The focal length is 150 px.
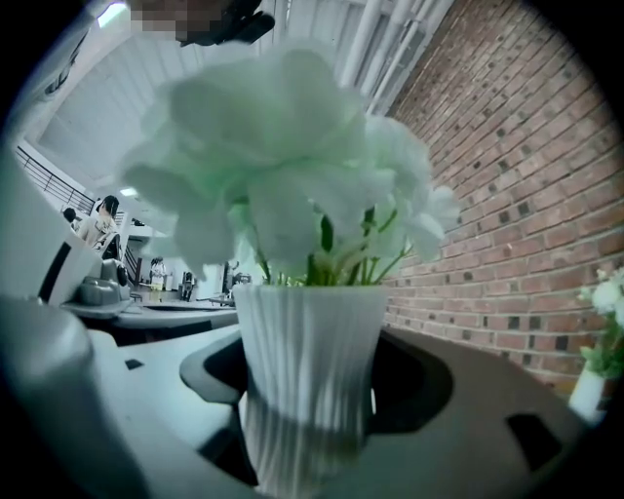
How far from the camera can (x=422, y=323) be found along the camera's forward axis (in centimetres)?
60.5

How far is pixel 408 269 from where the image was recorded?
776mm

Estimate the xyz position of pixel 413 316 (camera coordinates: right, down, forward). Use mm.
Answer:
(551, 364, 673)

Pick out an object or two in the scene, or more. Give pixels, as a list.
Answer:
- blooms (283, 165)
- white ribbed vase (309, 374)

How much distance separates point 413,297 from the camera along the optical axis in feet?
2.30

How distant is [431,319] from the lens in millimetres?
557

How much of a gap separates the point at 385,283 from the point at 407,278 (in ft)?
0.72

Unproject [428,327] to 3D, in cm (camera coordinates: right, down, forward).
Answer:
(56.6, 38.3, 56.1)

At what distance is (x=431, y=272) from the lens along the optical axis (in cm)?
60.9

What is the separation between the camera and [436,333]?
508mm

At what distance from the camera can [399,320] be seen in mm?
779

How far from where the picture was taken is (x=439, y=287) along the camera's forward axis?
551 millimetres
